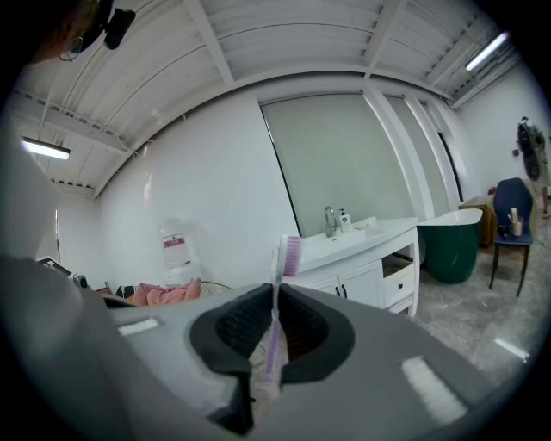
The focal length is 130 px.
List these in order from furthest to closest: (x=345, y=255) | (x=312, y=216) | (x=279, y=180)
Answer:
(x=312, y=216) > (x=279, y=180) > (x=345, y=255)

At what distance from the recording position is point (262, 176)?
116.1 cm

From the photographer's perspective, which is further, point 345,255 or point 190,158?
point 190,158

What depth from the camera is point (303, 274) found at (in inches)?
25.76

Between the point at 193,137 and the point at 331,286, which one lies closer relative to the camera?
the point at 331,286

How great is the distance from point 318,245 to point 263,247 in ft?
1.541

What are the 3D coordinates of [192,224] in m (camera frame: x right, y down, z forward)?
(-0.879, 0.039, 1.205)

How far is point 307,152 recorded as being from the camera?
1.292m

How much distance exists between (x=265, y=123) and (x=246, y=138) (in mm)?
262

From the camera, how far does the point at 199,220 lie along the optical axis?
119.9 centimetres

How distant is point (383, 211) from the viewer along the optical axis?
1227mm

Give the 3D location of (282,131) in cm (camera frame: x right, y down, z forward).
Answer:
(6.0, -102.0, 131.6)

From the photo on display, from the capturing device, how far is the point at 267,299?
9.8 centimetres

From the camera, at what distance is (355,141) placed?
4.171ft

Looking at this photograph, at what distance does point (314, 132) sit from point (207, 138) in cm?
122.9

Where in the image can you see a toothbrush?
(274, 332)

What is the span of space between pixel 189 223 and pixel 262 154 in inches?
39.99

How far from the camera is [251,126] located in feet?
3.893
